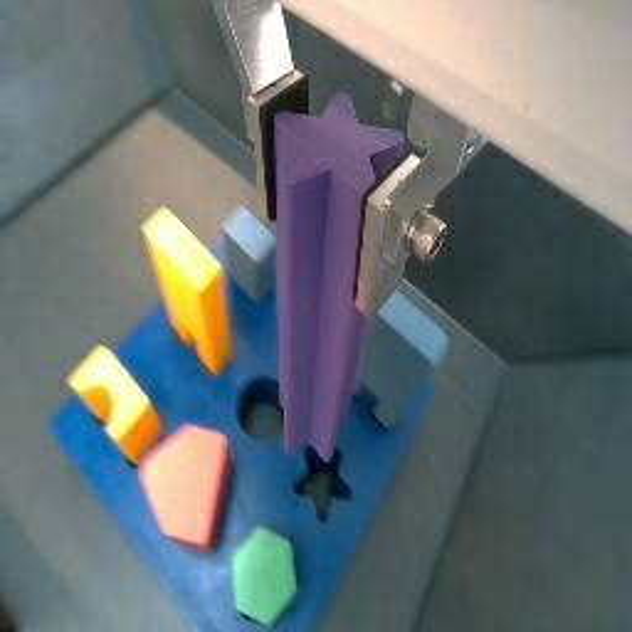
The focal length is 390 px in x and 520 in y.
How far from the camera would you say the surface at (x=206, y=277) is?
247 millimetres
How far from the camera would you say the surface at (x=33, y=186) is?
435 millimetres
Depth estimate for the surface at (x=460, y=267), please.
403 millimetres
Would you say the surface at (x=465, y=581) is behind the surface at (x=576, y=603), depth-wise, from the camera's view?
Yes
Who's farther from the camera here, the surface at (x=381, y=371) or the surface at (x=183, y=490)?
The surface at (x=381, y=371)
